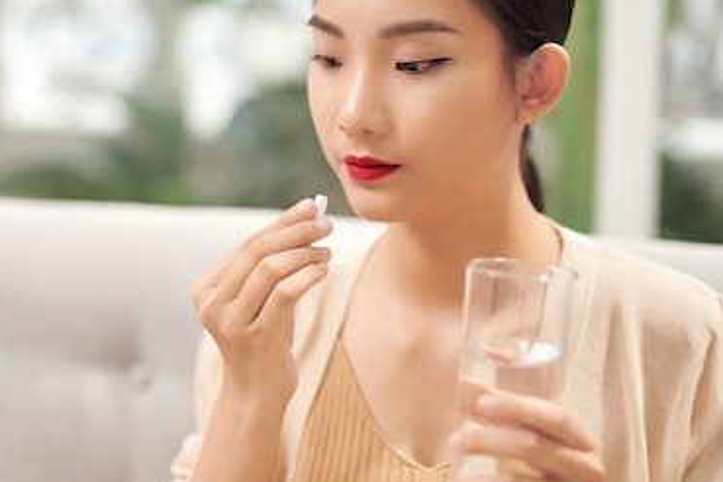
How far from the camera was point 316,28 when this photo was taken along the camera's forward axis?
1127 mm

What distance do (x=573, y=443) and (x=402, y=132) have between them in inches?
12.6

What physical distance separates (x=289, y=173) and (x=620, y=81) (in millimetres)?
1280

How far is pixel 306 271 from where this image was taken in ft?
3.58

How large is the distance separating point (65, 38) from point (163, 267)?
238 cm

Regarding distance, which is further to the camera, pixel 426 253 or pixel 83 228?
pixel 83 228

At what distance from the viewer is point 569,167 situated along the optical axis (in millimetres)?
2918

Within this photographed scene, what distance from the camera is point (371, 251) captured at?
1.35 meters

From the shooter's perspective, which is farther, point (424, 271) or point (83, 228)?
point (83, 228)

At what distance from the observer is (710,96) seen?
315 centimetres

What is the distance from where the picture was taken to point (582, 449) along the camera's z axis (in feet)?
3.04

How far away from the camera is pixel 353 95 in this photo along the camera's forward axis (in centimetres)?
108

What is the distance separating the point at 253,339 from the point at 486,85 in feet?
1.01

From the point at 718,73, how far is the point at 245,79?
54.4 inches

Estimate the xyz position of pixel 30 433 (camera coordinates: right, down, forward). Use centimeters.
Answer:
(-46, 27, 170)

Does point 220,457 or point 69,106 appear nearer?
point 220,457

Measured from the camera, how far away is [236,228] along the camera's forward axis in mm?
1685

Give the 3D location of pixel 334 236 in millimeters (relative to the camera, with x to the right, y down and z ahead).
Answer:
(-34, -6, 1511)

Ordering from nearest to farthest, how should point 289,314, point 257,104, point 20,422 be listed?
point 289,314, point 20,422, point 257,104

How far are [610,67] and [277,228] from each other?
1.77 metres

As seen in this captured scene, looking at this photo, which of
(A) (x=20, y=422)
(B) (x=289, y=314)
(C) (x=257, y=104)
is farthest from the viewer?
(C) (x=257, y=104)

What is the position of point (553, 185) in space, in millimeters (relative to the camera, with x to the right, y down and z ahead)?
(481, -141, 3159)

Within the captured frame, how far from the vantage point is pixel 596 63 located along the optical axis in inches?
116
